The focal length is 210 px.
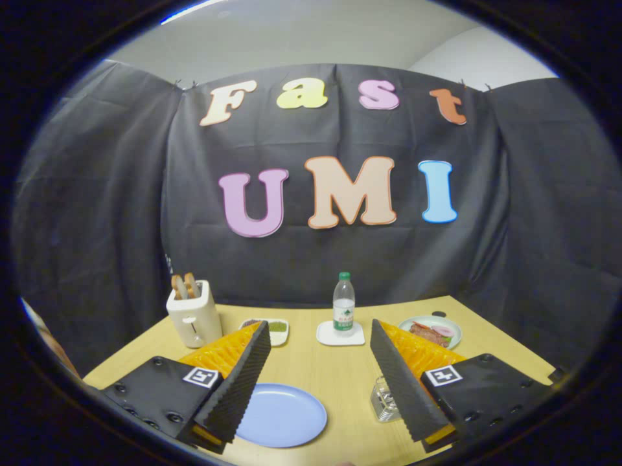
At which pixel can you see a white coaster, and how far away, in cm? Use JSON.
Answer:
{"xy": [334, 338], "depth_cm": 53.3}

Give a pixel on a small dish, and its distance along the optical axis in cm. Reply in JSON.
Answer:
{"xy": [277, 330], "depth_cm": 57.3}

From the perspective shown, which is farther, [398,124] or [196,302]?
[398,124]

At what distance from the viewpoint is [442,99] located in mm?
648

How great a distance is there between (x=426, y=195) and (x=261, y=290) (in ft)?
2.584

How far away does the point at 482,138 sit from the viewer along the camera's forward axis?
2.074 feet

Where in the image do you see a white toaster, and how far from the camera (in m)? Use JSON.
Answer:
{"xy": [194, 319], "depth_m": 0.452}

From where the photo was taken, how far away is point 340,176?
740mm

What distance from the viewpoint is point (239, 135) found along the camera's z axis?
750mm

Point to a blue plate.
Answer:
(286,414)

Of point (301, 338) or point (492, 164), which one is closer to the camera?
point (301, 338)

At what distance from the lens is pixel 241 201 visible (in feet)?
2.554

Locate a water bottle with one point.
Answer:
[344, 303]

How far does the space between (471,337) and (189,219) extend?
1149 millimetres

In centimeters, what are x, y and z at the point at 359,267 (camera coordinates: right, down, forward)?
(18.1, 15.0, 77.7)

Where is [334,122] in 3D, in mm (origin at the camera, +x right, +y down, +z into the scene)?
(83, -498, 717)

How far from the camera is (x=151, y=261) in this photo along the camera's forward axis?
762 millimetres

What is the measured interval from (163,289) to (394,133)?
128.4 centimetres

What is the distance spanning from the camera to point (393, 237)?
2.467 feet

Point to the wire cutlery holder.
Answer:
[385, 401]

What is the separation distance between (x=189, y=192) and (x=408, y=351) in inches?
37.27

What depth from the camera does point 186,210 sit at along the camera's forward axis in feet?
2.622

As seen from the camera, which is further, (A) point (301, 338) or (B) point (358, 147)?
(B) point (358, 147)
